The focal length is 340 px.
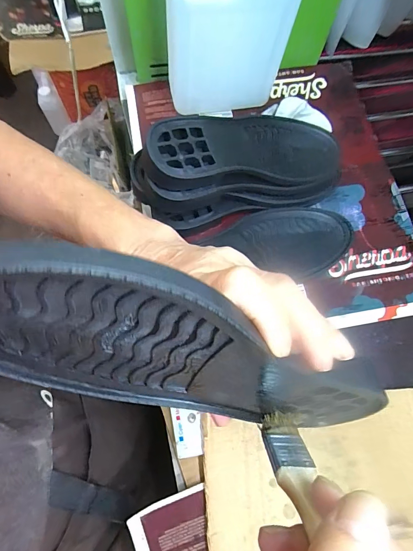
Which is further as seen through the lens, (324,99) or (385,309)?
(324,99)

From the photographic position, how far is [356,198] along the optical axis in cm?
43.9

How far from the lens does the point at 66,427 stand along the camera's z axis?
29.8cm

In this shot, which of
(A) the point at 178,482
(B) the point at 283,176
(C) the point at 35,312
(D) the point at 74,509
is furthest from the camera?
(B) the point at 283,176

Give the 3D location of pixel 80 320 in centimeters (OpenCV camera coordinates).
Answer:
(-4.9, 1.8, 13.3)

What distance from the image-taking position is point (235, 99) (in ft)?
1.420

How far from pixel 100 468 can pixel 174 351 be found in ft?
0.789

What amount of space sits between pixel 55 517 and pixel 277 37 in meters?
0.504

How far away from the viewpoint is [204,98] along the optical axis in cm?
42.7

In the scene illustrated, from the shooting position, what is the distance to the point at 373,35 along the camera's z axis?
50.2cm

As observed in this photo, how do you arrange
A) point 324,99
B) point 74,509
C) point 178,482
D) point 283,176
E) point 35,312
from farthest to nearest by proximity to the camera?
point 324,99 → point 283,176 → point 178,482 → point 74,509 → point 35,312

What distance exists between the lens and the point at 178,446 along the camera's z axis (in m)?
0.331

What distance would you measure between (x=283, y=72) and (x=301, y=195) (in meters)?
0.215

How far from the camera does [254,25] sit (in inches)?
13.56

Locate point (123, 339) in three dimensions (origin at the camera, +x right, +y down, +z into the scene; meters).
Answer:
(-0.036, 0.028, 0.149)

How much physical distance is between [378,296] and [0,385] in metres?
0.379

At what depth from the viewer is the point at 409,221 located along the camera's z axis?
432mm

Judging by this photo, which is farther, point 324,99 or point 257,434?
point 324,99

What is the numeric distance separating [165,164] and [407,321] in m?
0.317

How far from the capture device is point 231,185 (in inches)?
14.28

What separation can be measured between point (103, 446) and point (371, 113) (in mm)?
600

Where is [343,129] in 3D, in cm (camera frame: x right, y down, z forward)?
(19.1, -20.3, 47.4)

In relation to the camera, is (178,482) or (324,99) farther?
(324,99)
